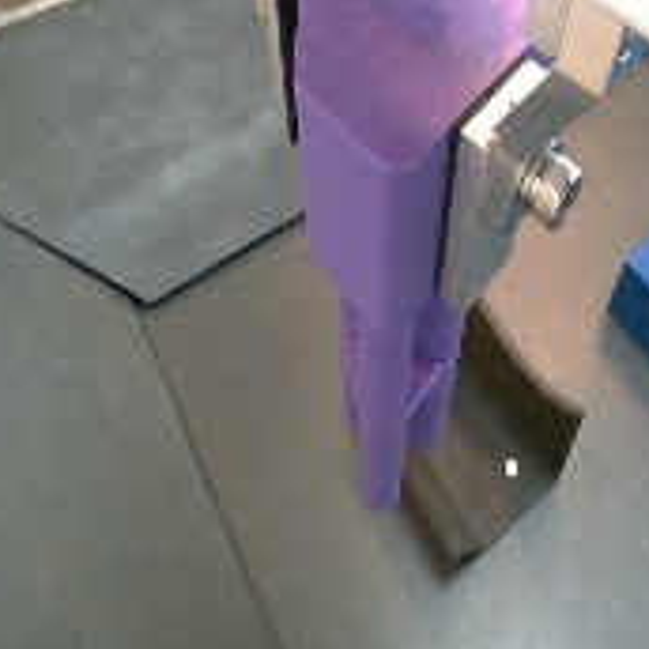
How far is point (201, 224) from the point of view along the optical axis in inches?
21.57

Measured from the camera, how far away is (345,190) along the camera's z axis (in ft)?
0.386

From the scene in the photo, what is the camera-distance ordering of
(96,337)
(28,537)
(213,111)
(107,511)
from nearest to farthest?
1. (28,537)
2. (107,511)
3. (96,337)
4. (213,111)

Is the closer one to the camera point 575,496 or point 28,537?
point 28,537

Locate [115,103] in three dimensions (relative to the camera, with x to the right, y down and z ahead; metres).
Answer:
(-0.185, -0.147, 0.526)

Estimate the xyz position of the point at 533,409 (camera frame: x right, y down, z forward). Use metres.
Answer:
(0.154, 0.047, 0.424)

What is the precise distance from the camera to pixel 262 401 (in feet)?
1.603

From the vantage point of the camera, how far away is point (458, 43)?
11.7 cm

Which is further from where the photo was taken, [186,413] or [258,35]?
[258,35]

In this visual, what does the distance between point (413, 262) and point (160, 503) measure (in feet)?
1.078

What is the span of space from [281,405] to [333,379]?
0.047 m

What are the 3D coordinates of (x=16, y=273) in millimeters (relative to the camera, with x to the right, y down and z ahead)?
(-239, -30, 470)

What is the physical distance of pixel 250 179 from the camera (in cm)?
56.1

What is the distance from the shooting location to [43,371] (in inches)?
16.64

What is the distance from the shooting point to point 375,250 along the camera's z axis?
12.0 cm

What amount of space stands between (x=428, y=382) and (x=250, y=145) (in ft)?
1.325

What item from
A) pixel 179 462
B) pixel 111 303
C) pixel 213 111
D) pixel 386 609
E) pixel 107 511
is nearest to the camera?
pixel 107 511

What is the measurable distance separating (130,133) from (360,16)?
1.486 feet

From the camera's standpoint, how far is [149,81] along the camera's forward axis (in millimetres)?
535

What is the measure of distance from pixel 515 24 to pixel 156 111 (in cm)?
47.0

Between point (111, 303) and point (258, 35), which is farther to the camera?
point (258, 35)

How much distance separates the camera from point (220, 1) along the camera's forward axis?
551 millimetres

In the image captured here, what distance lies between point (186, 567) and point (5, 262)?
237 mm
